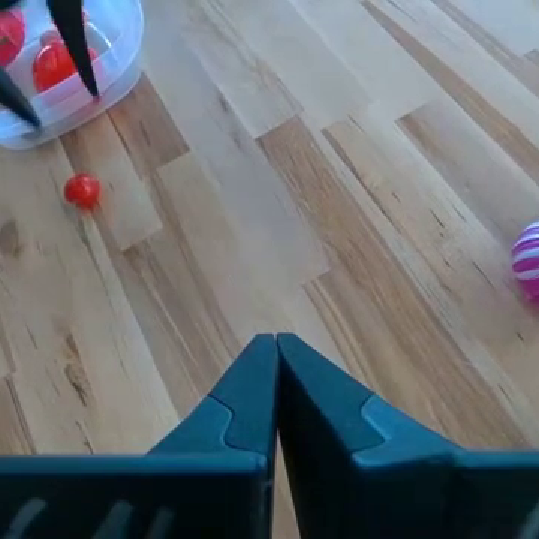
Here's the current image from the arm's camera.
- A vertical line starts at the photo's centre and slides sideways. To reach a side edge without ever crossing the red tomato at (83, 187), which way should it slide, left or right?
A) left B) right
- B
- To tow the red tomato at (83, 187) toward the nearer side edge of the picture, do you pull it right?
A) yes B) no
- B
